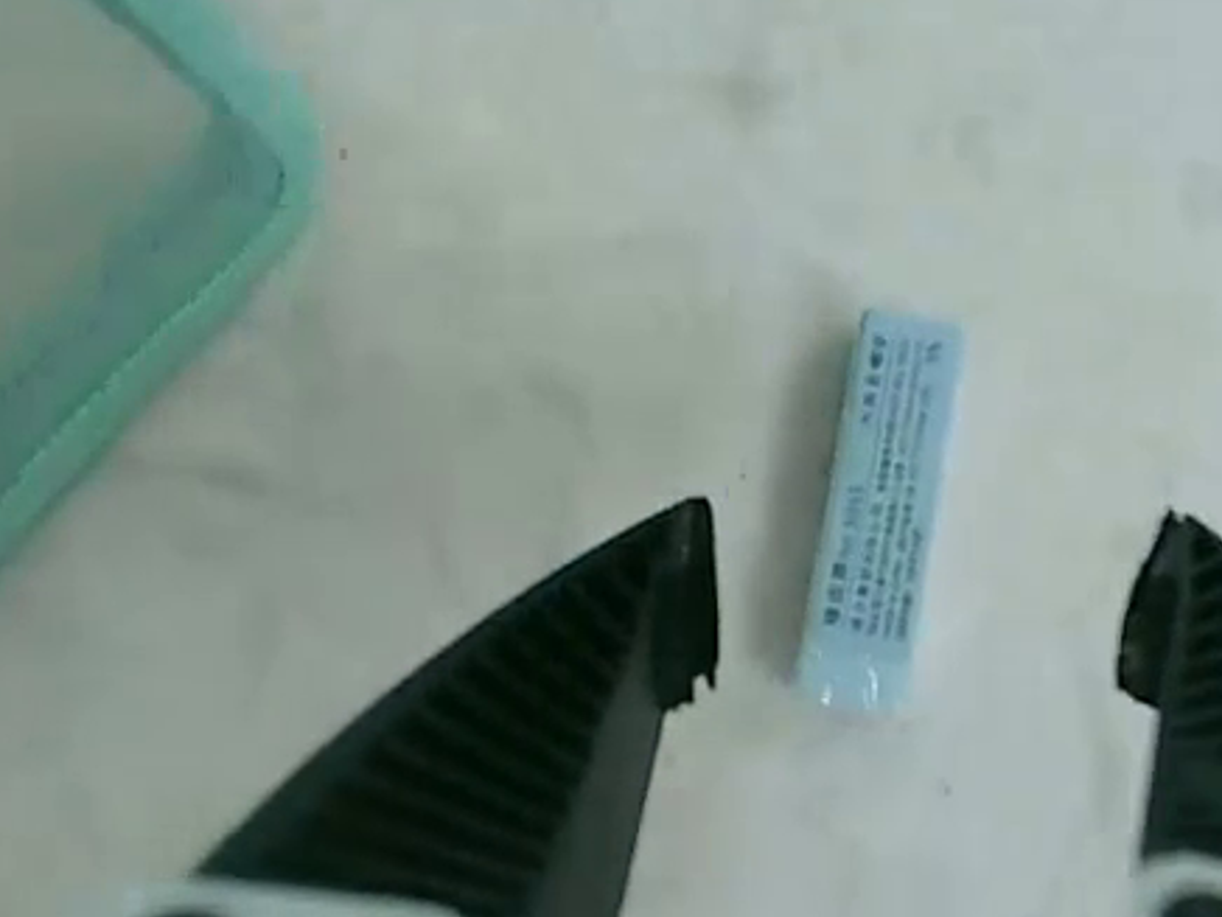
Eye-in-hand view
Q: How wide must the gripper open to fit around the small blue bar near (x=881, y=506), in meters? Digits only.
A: 0.015
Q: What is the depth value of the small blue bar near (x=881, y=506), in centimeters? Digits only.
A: 18.0
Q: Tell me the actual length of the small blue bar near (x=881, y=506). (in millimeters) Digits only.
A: 57
